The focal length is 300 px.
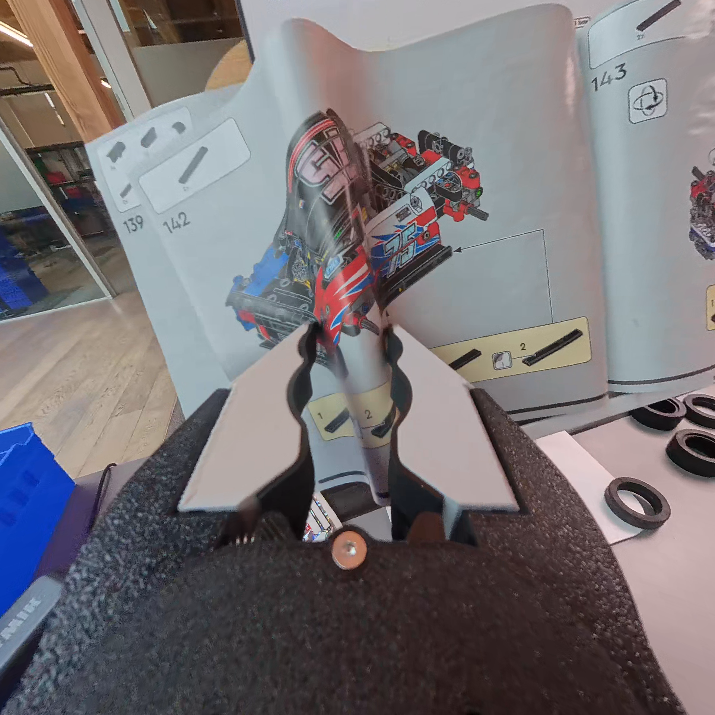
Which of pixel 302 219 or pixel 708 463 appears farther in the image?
pixel 708 463

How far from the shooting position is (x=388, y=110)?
13.7 centimetres

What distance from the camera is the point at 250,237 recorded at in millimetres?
145

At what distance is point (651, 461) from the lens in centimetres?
31.3

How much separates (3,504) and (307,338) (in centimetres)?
39.6

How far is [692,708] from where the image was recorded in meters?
0.186

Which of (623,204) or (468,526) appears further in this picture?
(623,204)

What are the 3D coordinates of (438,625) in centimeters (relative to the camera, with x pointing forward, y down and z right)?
(4.3, 3.9, 1.2)

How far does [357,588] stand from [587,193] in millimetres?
195

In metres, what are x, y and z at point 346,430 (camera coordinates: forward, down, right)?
(0.157, 0.038, -0.006)

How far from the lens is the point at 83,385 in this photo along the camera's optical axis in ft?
6.140

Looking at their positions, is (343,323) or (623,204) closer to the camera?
(343,323)

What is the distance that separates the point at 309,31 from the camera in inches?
4.68

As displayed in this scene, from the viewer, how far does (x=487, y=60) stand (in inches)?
5.33

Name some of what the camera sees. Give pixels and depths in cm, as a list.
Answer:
- open instruction booklet [483,116]: 13.9 cm
- blue bin [23,503]: 31.3 cm

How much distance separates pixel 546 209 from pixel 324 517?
0.309 m

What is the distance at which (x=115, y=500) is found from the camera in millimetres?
62

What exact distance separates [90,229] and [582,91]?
515.5 cm
